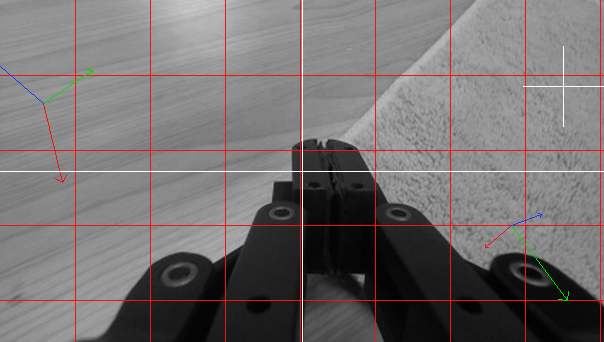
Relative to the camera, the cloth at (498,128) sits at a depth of thirteen centimetres.
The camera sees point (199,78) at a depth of thirteen centimetres.
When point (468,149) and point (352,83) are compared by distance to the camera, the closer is point (468,149).
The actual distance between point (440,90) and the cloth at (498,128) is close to three centimetres.
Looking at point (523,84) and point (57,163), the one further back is point (523,84).
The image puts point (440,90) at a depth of fourteen centimetres.
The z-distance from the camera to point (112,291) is nine centimetres.
